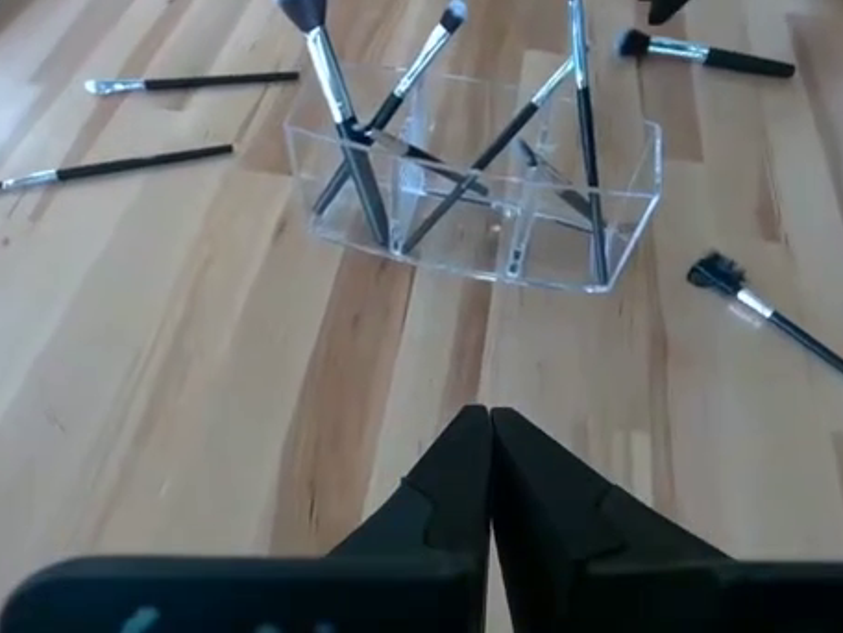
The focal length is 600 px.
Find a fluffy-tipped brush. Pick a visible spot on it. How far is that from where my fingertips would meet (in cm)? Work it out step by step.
Where the fingertips would meet: at (497, 441), depth ≈ 11.0 cm
Fluffy-tipped brush: at (636, 43), depth ≈ 46.7 cm
Forward = object depth - fingertip depth = 46.7 - 11.0 = 35.7 cm
Right of the fingertips ≈ 14.3 cm
Down from the fingertips ≈ -24.9 cm
Distance = √(forward² + right² + down²) = √(35.7² + 14.3² + (-24.9)²) = 45.8 cm
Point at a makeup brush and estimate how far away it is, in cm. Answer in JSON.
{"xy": [716, 274], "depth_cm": 34.7}
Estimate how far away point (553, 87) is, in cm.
30.7
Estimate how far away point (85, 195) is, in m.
0.358
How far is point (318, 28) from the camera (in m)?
0.297
